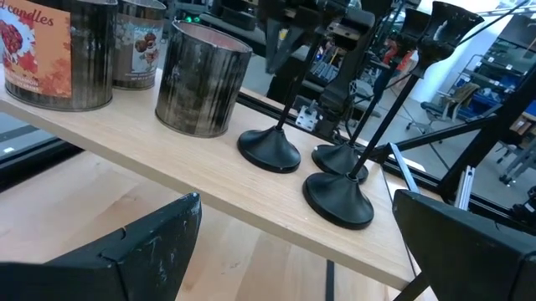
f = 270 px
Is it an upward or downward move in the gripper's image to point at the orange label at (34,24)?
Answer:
up
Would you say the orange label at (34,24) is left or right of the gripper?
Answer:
left
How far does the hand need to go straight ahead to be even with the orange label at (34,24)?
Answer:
105 mm
